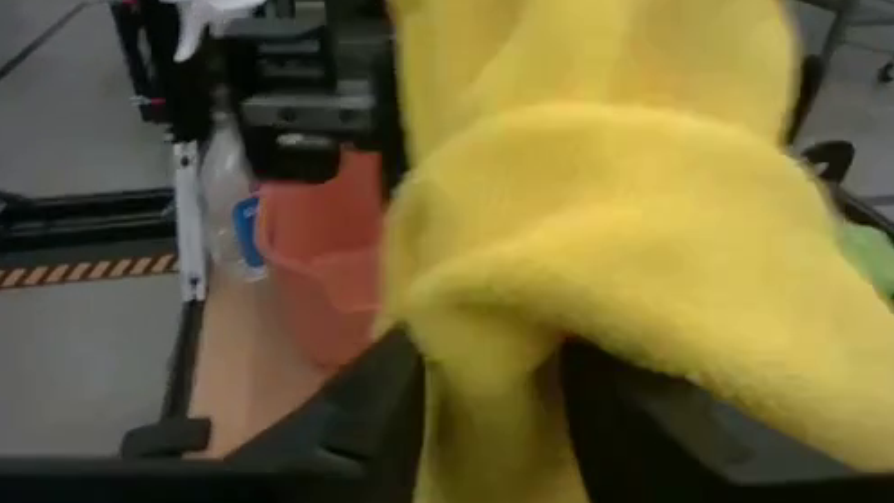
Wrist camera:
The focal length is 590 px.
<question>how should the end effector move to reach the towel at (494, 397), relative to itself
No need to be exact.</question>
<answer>Left: 0cm; down: 0cm; back: 2cm</answer>
